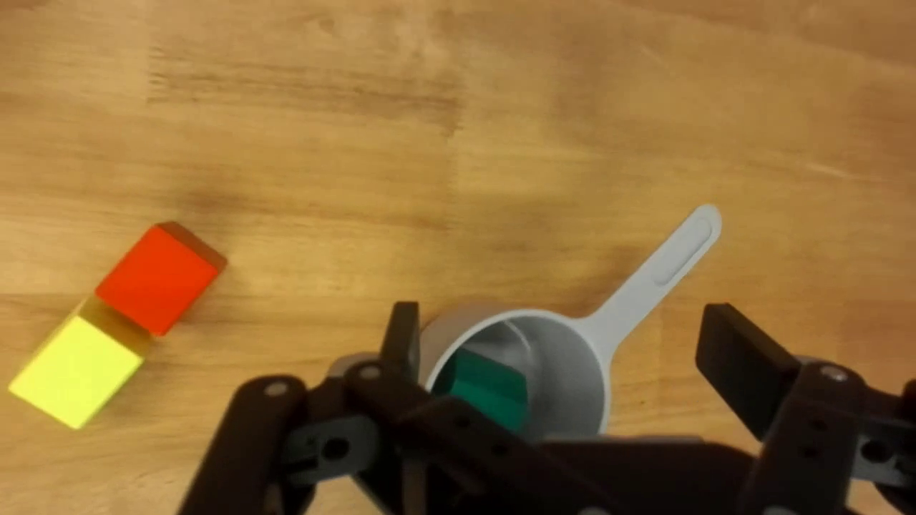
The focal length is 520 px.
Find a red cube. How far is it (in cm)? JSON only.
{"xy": [159, 279], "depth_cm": 19.2}
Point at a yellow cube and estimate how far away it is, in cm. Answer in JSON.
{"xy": [77, 373], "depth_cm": 19.3}
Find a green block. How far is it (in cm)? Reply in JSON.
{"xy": [490, 389], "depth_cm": 23.2}
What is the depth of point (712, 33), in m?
0.29
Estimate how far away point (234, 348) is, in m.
0.23
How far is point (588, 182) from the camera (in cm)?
28.1
